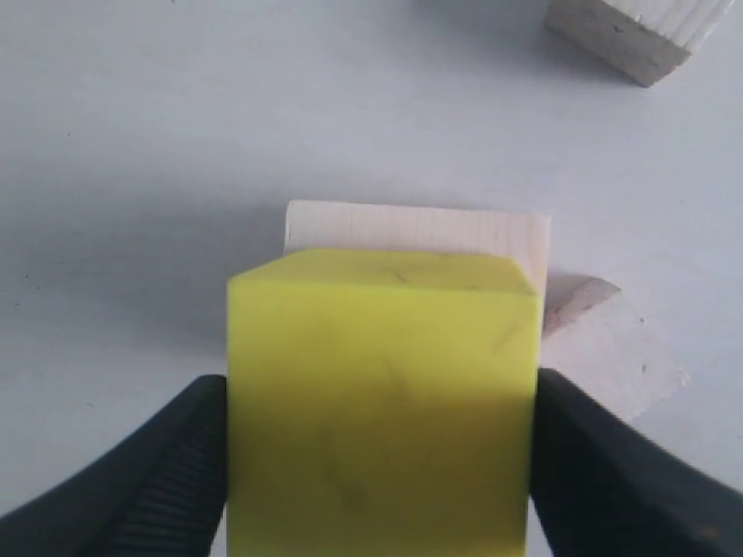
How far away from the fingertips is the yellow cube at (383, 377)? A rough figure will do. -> Something like 1 inch.
